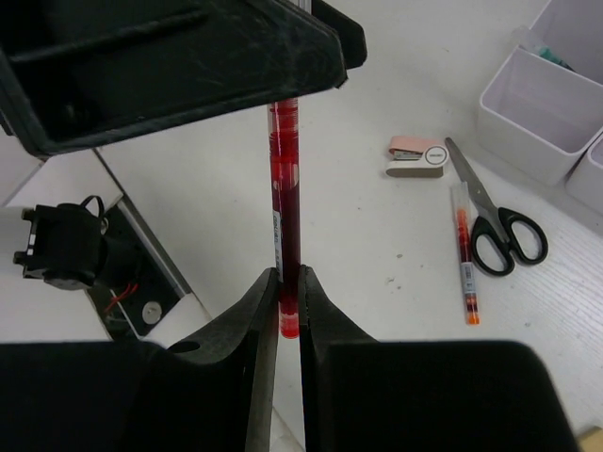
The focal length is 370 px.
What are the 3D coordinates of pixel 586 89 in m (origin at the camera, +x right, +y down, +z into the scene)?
(0.224, -0.110, 0.291)

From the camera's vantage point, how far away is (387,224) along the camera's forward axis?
0.40m

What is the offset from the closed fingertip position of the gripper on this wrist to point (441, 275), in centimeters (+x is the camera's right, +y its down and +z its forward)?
(14.2, 2.7, 21.9)

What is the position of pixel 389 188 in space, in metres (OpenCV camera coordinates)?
(0.095, -0.044, 0.412)

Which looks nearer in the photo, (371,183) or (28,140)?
(28,140)

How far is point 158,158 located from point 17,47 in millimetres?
492

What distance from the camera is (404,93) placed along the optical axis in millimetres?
438

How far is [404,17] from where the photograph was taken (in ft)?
1.54

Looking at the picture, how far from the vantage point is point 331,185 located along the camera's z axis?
439 mm

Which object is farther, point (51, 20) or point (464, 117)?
point (464, 117)

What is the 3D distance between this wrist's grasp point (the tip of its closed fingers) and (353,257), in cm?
26.3

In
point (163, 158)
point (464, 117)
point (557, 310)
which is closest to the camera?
point (557, 310)

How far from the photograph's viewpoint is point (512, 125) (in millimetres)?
317

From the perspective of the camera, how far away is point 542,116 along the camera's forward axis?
35.1cm

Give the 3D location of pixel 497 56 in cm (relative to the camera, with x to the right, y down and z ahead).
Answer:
(21.7, -19.3, 41.0)

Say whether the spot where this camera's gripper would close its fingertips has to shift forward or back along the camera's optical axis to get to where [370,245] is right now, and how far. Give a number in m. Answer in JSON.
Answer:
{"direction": "forward", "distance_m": 0.253}

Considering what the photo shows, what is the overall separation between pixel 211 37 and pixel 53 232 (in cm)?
37.5

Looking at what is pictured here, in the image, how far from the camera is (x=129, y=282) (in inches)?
19.32

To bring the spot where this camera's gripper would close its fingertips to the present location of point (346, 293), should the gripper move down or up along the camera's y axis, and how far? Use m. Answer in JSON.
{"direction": "down", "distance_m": 0.050}

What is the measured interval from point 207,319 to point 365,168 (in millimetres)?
260

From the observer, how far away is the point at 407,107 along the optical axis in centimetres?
43.2

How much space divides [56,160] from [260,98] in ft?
2.26

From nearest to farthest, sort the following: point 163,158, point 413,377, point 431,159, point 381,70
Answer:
point 413,377 → point 431,159 → point 381,70 → point 163,158

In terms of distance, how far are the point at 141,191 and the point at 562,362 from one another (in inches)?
21.47

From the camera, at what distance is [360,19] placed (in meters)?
0.49

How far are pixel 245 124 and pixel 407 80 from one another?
21.9 cm

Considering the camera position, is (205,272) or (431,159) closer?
(431,159)
